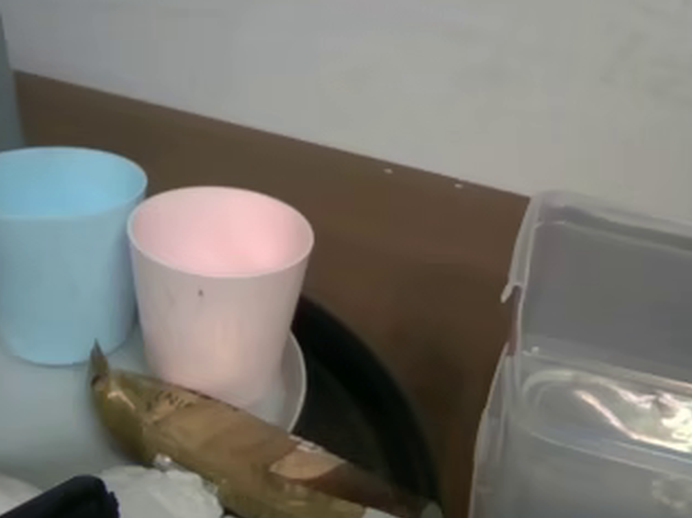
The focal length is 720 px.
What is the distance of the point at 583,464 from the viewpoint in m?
0.208

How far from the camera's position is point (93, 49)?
0.678 m

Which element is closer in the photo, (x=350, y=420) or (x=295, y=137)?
(x=350, y=420)

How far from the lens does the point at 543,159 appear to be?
1.941 ft

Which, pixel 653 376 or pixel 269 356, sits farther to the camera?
pixel 653 376

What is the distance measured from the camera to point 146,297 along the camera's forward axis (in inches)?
11.52

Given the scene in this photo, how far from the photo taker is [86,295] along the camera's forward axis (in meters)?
0.331

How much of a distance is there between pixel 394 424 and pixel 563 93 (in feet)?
1.167

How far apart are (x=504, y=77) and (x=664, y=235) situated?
26.5 centimetres

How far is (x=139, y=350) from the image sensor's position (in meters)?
0.356

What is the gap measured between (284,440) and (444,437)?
10.2 centimetres

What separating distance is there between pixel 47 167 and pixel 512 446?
0.256 metres

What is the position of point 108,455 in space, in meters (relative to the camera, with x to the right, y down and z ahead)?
(-0.097, 0.082, 0.314)

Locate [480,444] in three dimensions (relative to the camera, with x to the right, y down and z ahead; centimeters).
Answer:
(6.2, 8.6, 32.4)

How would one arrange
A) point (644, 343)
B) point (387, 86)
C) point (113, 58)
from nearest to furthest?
1. point (644, 343)
2. point (387, 86)
3. point (113, 58)

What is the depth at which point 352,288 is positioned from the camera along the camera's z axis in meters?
0.456

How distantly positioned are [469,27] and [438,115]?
78 mm

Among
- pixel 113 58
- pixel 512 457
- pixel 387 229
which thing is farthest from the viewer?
pixel 113 58

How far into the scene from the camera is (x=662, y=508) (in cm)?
21.1

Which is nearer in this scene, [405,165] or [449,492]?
[449,492]

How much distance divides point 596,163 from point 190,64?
1.199 ft

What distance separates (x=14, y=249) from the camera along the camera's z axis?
0.310 meters

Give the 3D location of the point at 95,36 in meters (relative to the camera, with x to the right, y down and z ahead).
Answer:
(-0.218, -0.198, 0.670)
